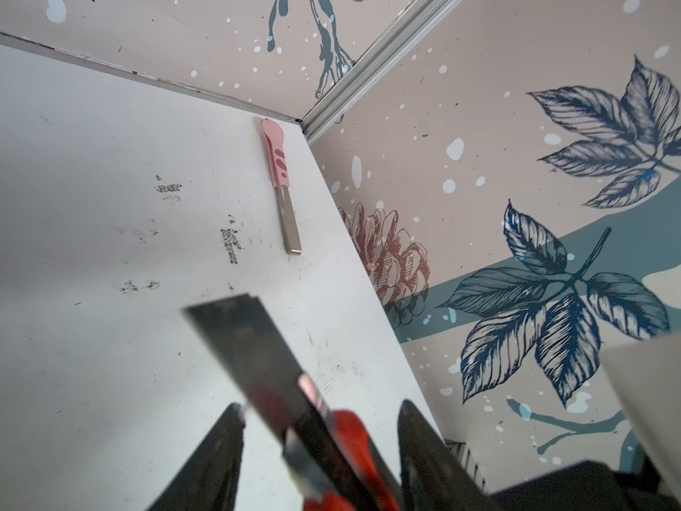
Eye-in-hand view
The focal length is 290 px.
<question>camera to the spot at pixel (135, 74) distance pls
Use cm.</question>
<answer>Close to 35.6 centimetres.</answer>
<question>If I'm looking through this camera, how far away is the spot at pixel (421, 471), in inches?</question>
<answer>Approximately 3.0 inches.</answer>
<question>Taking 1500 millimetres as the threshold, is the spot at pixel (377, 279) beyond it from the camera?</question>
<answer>No.</answer>
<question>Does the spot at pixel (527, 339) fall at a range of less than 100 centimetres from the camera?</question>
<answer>Yes.</answer>
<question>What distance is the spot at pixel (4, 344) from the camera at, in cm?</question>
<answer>About 17.8 centimetres from the camera.</answer>
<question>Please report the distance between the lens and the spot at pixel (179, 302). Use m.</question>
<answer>0.278 metres, roughly.</answer>
